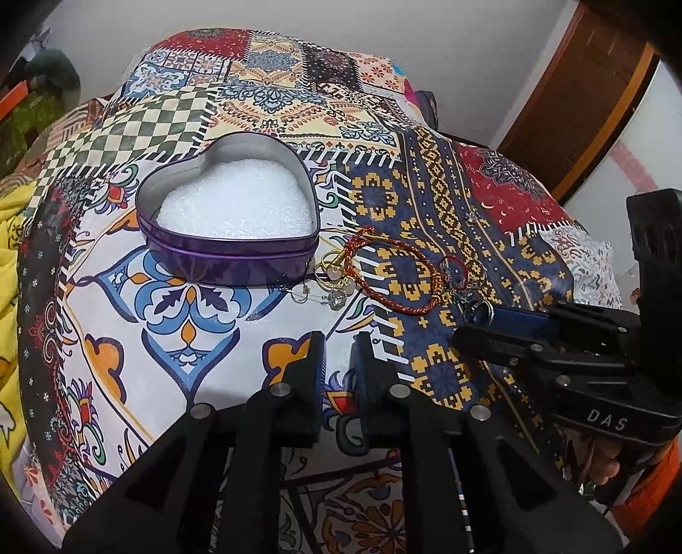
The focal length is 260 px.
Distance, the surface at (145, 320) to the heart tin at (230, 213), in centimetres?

7.0 centimetres.

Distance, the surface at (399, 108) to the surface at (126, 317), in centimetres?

65.7 centimetres.

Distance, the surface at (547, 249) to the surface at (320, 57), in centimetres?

64.9 centimetres.

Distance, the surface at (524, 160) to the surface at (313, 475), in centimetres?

222.5 centimetres.

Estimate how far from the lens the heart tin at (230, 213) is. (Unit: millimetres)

126 millimetres.

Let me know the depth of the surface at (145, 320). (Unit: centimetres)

9.8 centimetres.

